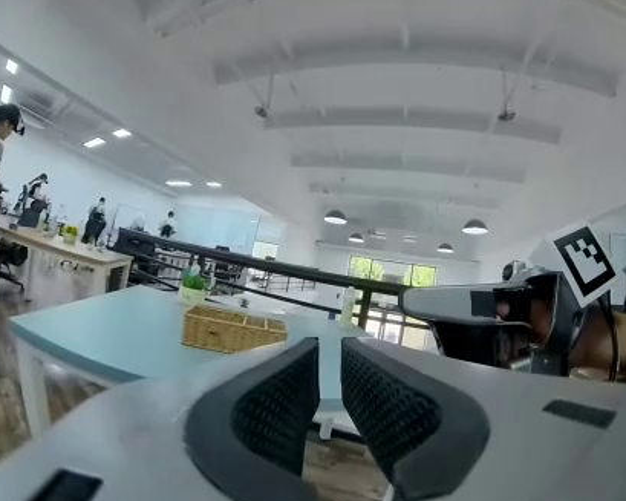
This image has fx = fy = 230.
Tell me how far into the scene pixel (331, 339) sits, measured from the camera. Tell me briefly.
Maybe 0.93 metres.
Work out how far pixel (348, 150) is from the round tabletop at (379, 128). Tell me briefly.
I don't see the round tabletop anywhere in the frame.
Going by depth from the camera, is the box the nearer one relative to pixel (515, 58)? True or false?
True
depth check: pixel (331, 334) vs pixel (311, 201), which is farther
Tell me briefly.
Pixel (311, 201), I'd say.
